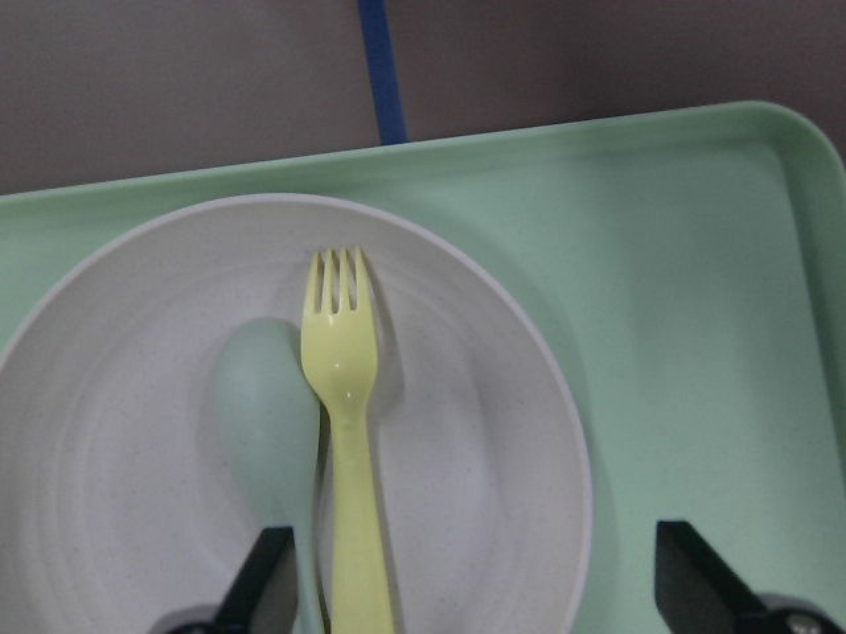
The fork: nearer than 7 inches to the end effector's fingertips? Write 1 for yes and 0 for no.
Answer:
1
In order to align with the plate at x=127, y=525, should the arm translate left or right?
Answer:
Left
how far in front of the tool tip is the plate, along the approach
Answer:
About 1.8 inches
